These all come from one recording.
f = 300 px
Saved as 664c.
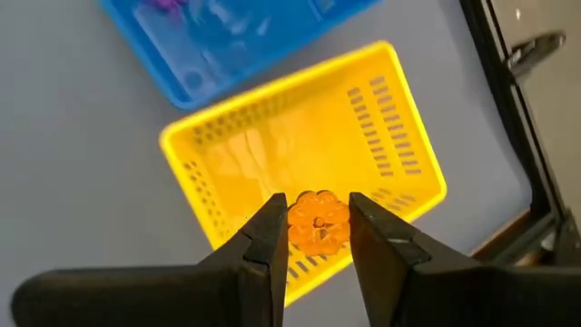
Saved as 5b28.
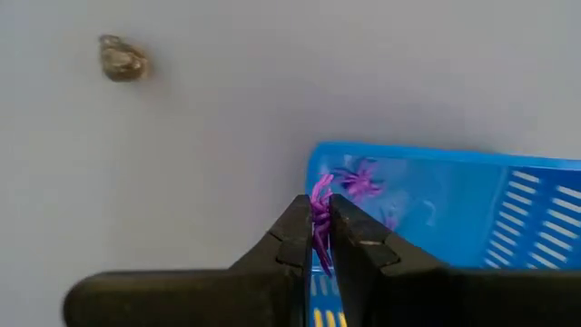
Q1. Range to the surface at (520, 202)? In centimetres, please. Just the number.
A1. 17.9

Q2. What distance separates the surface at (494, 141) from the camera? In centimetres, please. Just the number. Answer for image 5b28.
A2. 18.2

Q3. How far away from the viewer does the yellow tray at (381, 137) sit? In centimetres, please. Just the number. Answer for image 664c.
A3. 22.4

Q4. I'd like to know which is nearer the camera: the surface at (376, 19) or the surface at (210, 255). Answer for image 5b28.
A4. surface at (376, 19)

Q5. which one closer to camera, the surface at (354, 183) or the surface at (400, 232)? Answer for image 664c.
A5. surface at (400, 232)

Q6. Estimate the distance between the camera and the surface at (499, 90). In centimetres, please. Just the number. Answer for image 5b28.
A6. 17.3

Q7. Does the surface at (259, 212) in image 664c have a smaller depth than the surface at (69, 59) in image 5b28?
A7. Yes

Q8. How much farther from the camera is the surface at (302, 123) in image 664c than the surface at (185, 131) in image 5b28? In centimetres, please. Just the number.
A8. 6.2

